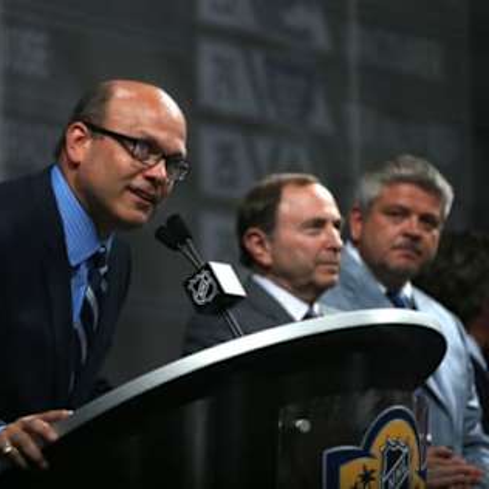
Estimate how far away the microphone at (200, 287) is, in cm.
534.4
